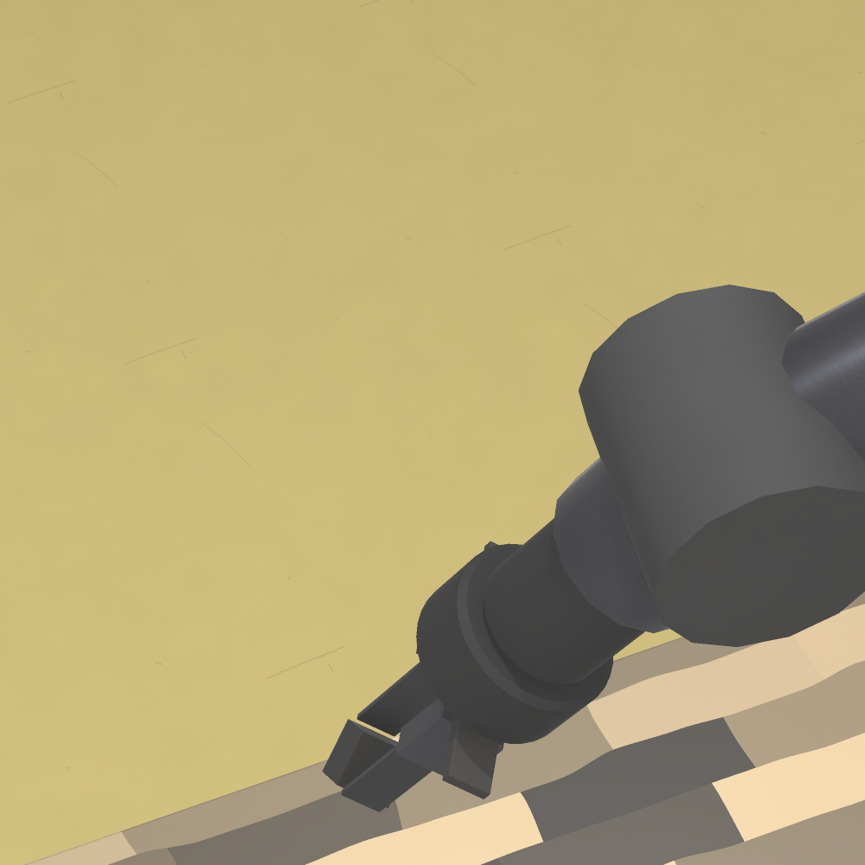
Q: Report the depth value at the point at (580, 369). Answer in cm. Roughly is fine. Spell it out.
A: Two hundred fifty-three centimetres
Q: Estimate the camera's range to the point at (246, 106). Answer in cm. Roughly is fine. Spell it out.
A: Two hundred seventy-seven centimetres
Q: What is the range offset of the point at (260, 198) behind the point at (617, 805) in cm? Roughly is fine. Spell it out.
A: One hundred twenty-nine centimetres
